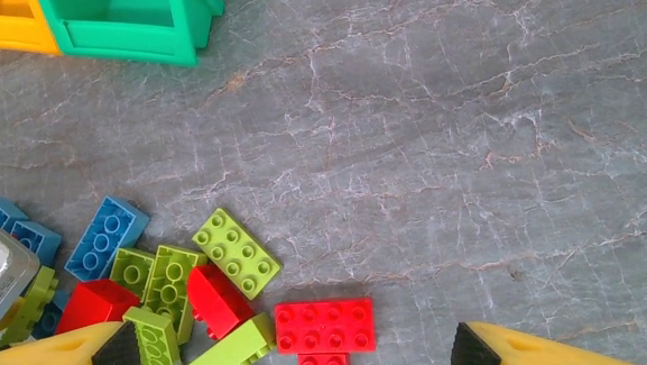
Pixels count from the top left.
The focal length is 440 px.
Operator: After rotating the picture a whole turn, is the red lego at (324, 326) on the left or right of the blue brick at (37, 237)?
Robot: right
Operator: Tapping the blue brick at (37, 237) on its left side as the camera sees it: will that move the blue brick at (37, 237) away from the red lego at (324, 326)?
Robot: no
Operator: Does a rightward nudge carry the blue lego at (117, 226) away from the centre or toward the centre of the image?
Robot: toward the centre
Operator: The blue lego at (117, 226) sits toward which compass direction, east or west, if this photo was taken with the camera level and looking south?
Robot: east
